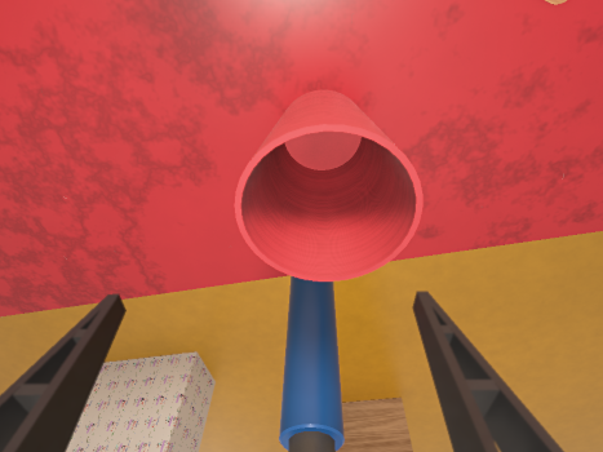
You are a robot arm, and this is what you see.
Could you estimate how far the cup located at (327,193) is from the camera (cm)?
Around 24.5 cm.
I'm trying to tell which is farther from the camera, the point at (389,3) or the point at (397,349).
The point at (397,349) is farther.
How far away from the viewer does the point at (491,275) sit (cm)?
Maybe 135.2 cm.
Which is the far one, the point at (540,258) or the point at (22,235)?
The farther one is the point at (540,258).
The point at (598,30) vs the point at (123,256): is the first one nearer the camera?
Yes.
How far is the point at (123,256) to the cup located at (327,193) (cm)?
About 21.0 cm apart.
